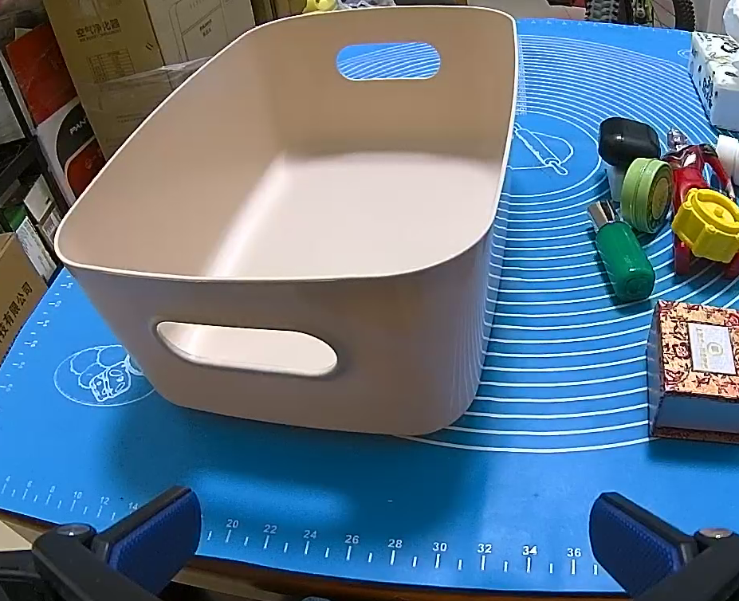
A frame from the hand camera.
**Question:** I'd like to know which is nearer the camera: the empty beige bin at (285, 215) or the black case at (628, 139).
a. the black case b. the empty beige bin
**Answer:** a

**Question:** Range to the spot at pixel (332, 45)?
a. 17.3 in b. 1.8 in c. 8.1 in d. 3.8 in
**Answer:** a

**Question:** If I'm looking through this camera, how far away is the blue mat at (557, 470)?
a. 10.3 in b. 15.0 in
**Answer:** a

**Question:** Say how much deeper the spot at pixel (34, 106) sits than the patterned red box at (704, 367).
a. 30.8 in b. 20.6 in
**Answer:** a

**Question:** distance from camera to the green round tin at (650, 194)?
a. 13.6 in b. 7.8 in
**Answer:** a

